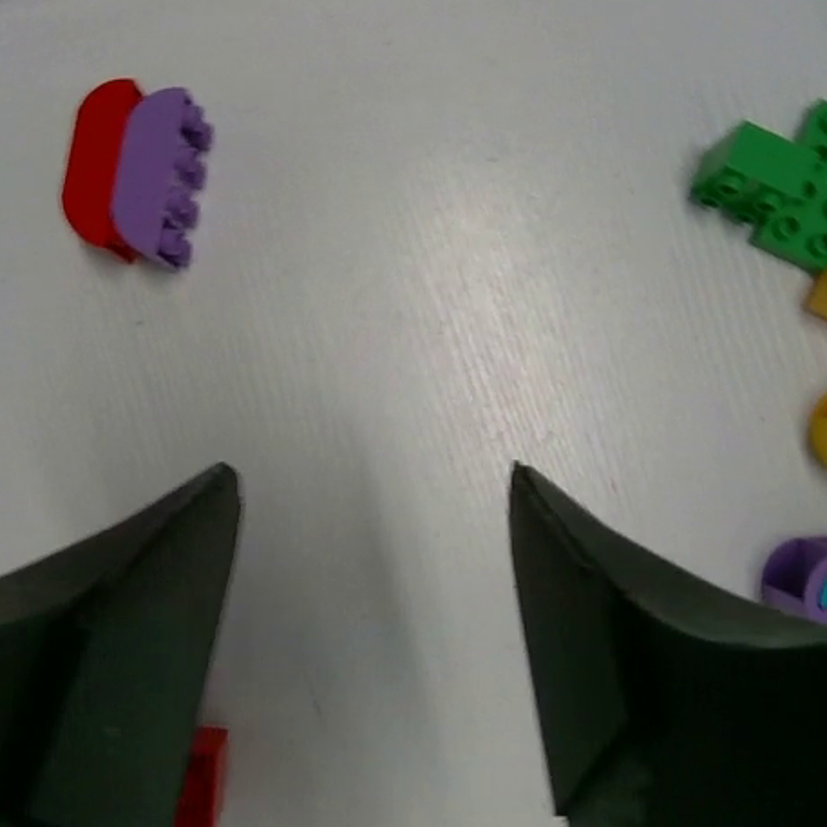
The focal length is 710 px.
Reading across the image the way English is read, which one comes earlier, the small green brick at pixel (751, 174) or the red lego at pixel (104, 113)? the red lego
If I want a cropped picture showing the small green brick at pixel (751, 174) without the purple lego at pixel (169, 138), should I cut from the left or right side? left
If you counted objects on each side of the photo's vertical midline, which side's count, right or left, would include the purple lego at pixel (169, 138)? left
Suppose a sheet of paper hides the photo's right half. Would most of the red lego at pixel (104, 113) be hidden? no
